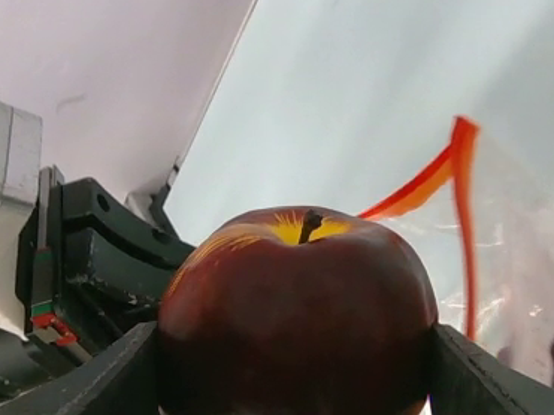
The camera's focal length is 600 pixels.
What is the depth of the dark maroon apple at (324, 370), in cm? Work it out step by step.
True size ≈ 5.9 cm
Endpoints: (157, 370), (426, 370)
Size in the image = 426 - 157 = 269 px
Distance from the camera = focal length · true size / size in the image = 600 · 5.9 / 269 = 13.2 cm
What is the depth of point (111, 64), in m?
0.678
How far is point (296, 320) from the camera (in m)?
0.120
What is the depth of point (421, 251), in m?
0.440
